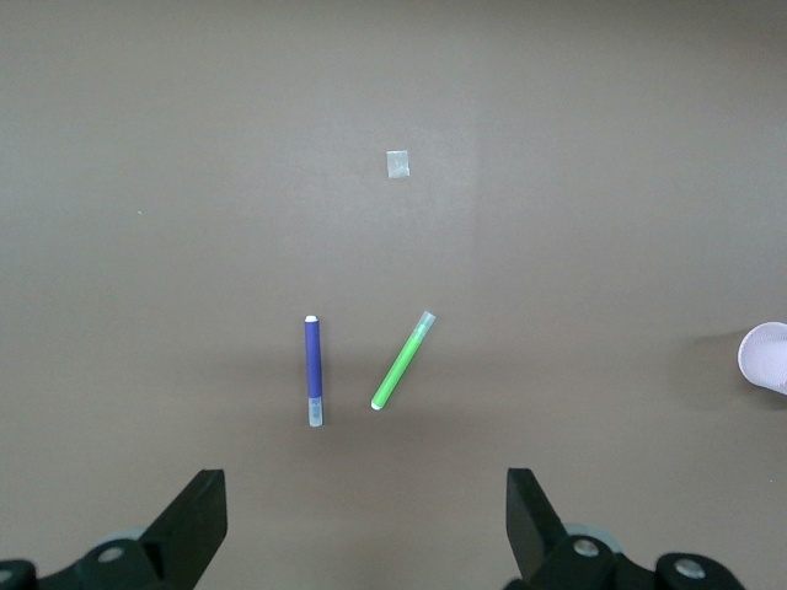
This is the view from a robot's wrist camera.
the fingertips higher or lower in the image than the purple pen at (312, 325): Lower
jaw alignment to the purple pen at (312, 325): Left by 9 cm, up by 0 cm
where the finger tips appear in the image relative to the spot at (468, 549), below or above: Above
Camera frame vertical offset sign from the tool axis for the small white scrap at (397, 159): Up
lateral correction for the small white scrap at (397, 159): Right
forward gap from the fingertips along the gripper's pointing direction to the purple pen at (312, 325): 37 cm
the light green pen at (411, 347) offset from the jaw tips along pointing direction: 38 cm
